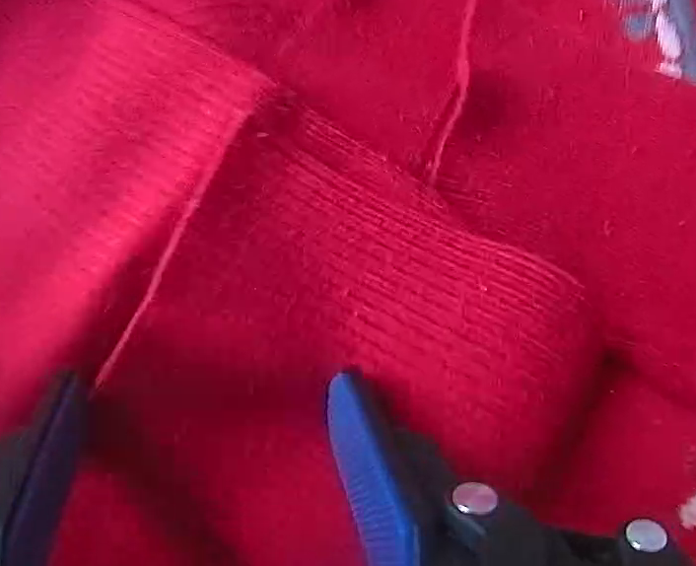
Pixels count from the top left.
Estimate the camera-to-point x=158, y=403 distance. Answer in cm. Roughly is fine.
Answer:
11cm
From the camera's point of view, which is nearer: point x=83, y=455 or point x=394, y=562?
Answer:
Point x=394, y=562
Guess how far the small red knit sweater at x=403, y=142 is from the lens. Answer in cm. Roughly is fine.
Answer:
13cm
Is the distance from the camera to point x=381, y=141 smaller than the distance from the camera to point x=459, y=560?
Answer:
No
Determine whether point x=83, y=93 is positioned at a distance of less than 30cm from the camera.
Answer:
Yes
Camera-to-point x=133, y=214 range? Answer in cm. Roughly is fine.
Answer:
11cm
